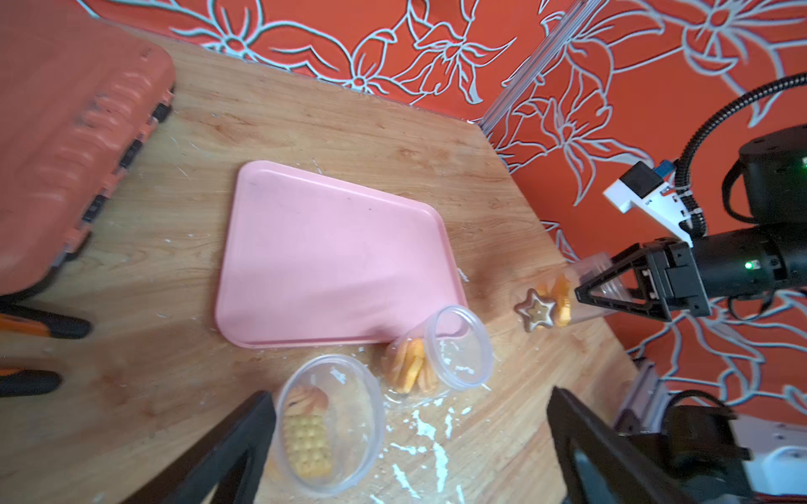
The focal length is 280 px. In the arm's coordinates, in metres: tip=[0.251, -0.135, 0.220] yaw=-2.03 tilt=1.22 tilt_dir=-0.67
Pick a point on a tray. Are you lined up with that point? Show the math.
Tray: pixel (340, 266)
Spot straight below the gripper: (281, 457)
Error right in the image ≈ 0.019 m
Error up in the image ≈ 0.182 m
Image right, in the arm's axes = (cos(yaw), sin(yaw)) = (cos(-2.03), sin(-2.03)) = (-0.443, -0.896)
Image up, in the arm's axes = (-sin(yaw), cos(yaw)) = (0.896, -0.443)
Move = error right * image right + error up * image up = 0.019 * (-0.443, -0.896) + 0.182 * (0.896, -0.443) = (0.155, -0.098) m
New position = tip + move = (0.251, -0.135) + (0.155, -0.098) = (0.406, -0.233) m
Distance to move = sqrt(0.155^2 + (-0.098)^2) = 0.183 m
Lined up (within 0.02 m)? 0.183 >= 0.02, so no
